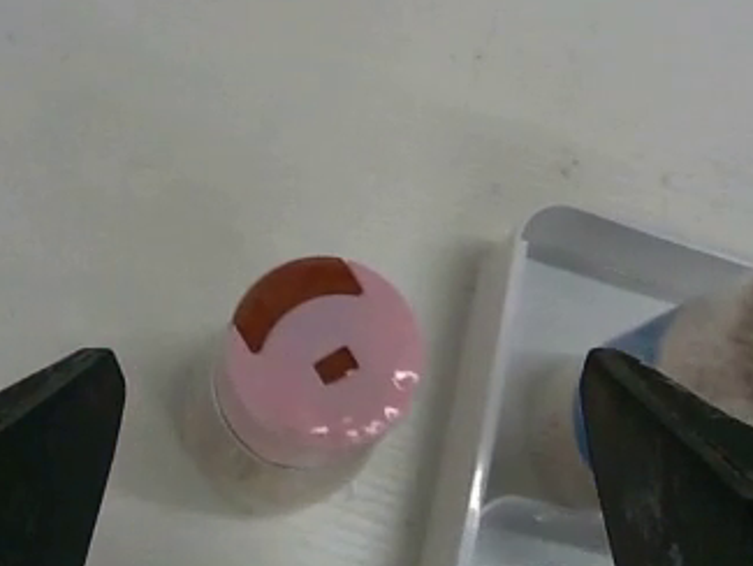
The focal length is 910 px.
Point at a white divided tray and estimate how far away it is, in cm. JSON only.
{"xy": [575, 279], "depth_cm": 34.8}
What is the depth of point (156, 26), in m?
0.345
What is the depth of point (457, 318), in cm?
33.4
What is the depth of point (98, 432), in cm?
14.1
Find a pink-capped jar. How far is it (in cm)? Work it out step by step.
Pixel: (313, 372)
Edge pixels: (230, 321), (372, 445)
Size in the image = sqrt((372 - 230)^2 + (445 - 321)^2) = 189 px
Real size: about 4.3 cm
Depth = focal length * real size / size in the image = 910 * 4.3 / 189 = 20.7 cm
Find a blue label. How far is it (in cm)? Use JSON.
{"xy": [654, 337], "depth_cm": 24.9}
